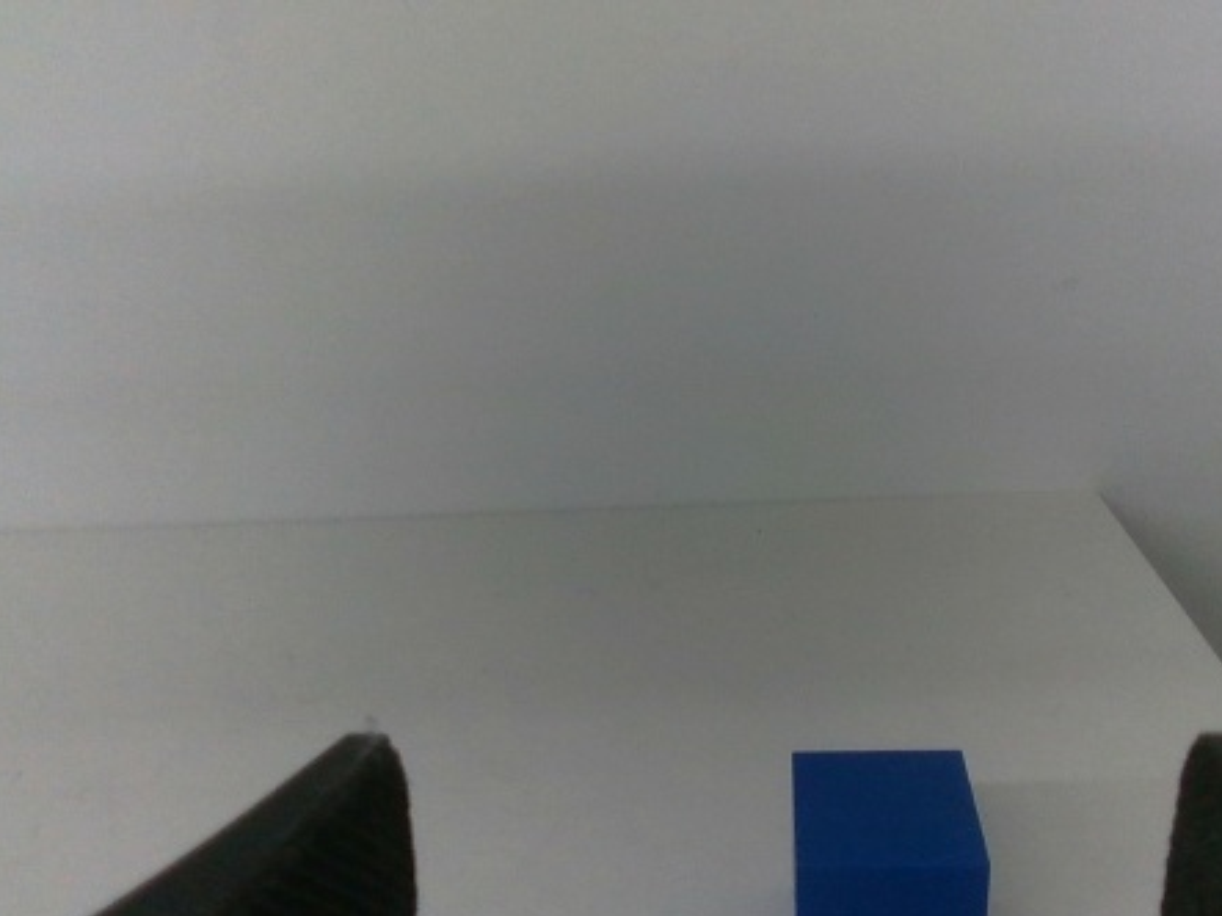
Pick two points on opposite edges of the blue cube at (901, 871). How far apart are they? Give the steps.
Actual size ~ 4.9 cm
Opposite edges: (795, 871), (988, 871)
Size in the image = 988 - 795 = 193 px
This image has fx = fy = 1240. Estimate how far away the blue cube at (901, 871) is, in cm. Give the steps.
Depth = focal length * actual size / size in the image = 1240 * 4.9 / 193 = 31.5 cm
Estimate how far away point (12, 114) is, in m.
0.582
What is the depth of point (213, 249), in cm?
61.0
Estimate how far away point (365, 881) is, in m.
0.105
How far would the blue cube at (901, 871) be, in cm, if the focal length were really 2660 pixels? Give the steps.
Depth = focal length * actual size / size in the image = 2660 * 4.9 / 193 = 67.5 cm
